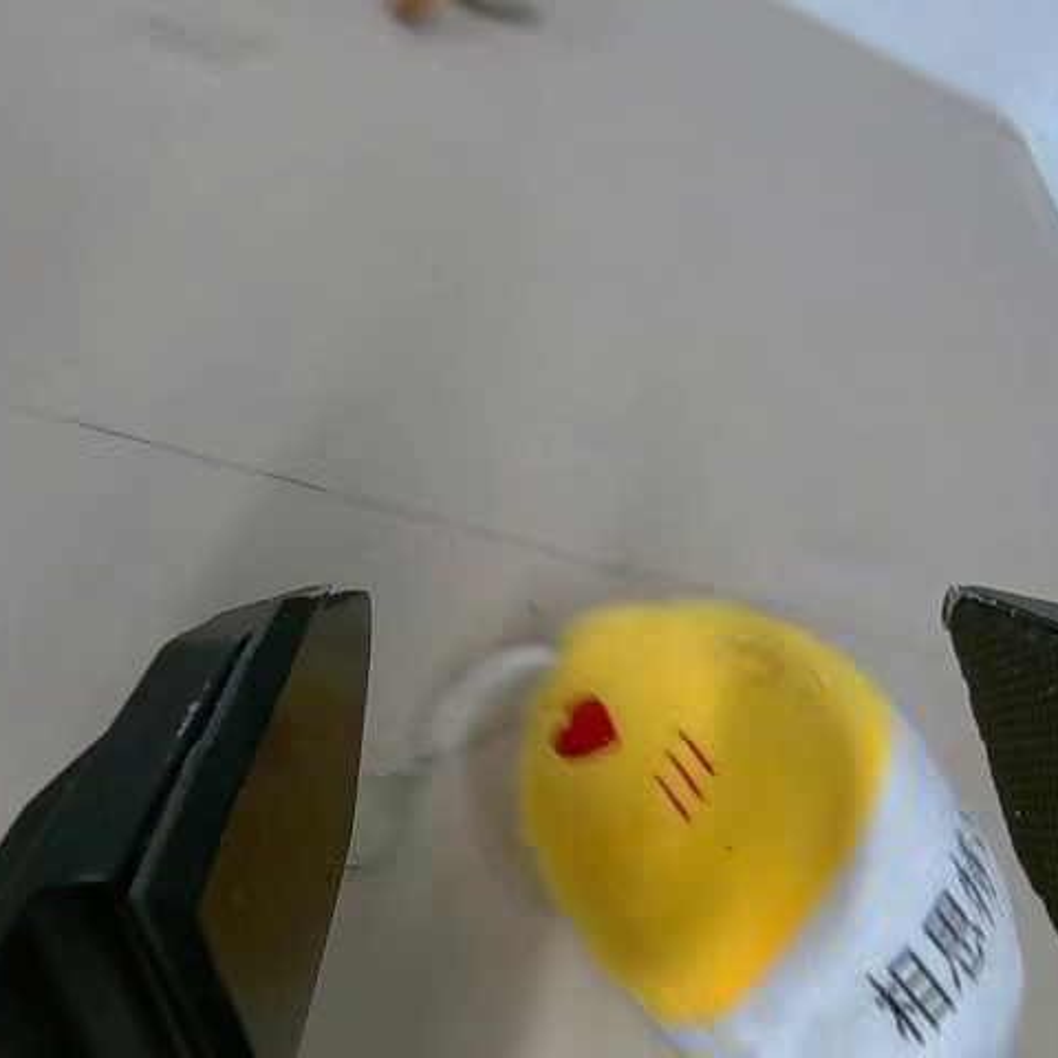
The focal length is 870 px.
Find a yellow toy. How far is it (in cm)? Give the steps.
Pixel: (708, 748)
Edges: (604, 967), (769, 620)
Size in pixels = sqrt((769 - 604)^2 + (967 - 620)^2) = 384 px
Actual size ≈ 6.3 cm
Depth = focal length * actual size / size in pixels = 870 * 6.3 / 384 = 14.3 cm
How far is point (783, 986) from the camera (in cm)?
12.4
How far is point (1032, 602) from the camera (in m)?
0.091
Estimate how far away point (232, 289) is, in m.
0.200
